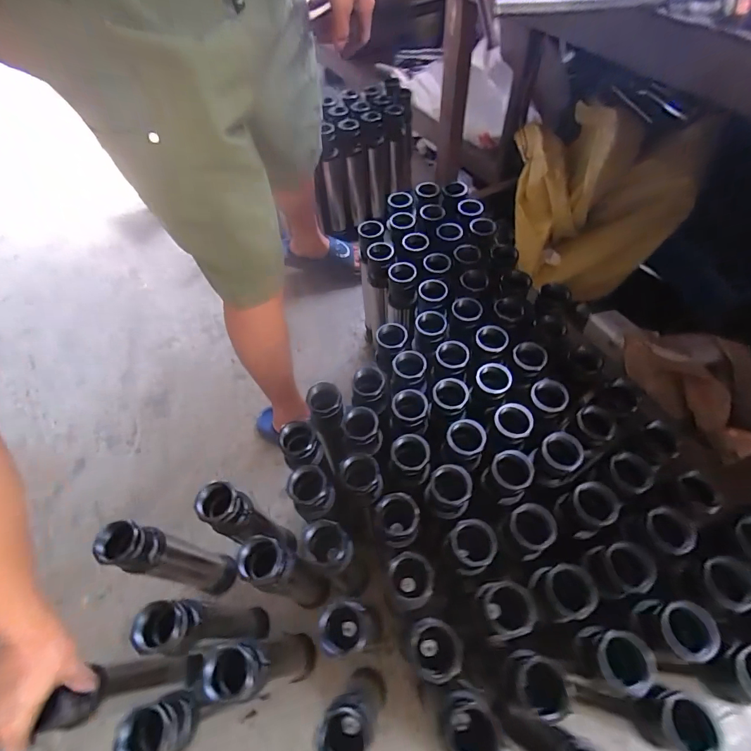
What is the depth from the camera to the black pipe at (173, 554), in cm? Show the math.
Edge pixels: (95, 537), (237, 575)
Actual size across the view ≈ 24.9 cm
Size in the image = √((237 − 95)² + (575 − 537)²) = 147 px
Focal length ≈ 390 px
Depth = focal length × actual size / size in the image = 390 × 24.9 / 147 = 66.1 cm
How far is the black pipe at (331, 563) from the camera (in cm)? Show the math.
Edge pixels: (308, 524), (364, 591)
Actual size across the view ≈ 14.4 cm
Size in the image = √((364 − 308)² + (591 − 524)²) = 87 px
Depth = focal length × actual size / size in the image = 390 × 14.4 / 87 = 64.6 cm
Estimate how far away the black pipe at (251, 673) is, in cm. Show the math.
Edge pixels: (201, 677), (315, 660)
Actual size across the view ≈ 16.7 cm
Size in the image = √((315 − 201)² + (677 − 660)²) = 115 px
Depth = focal length × actual size / size in the image = 390 × 16.7 / 115 = 56.6 cm
